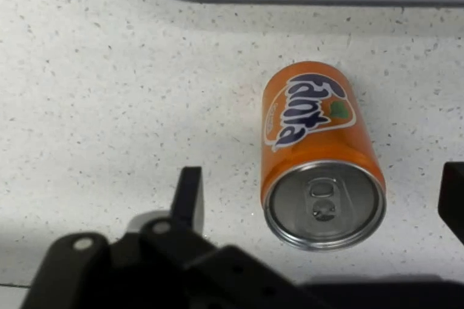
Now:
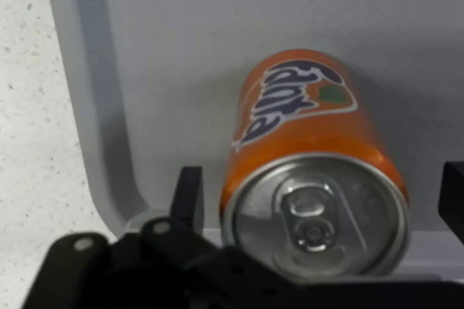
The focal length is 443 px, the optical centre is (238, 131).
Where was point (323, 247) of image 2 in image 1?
moved
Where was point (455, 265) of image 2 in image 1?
out of view
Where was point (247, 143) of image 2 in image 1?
moved
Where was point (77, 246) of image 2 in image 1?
on the gripper
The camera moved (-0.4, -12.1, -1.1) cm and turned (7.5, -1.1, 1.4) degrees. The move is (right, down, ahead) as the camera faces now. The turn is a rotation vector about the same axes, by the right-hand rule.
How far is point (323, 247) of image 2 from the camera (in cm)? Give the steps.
In image 1: it moved, so can't triangulate
Estimated depth ≈ 13.1 cm
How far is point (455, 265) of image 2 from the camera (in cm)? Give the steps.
In image 1: out of view, so can't triangulate
Estimated depth ≈ 23.9 cm
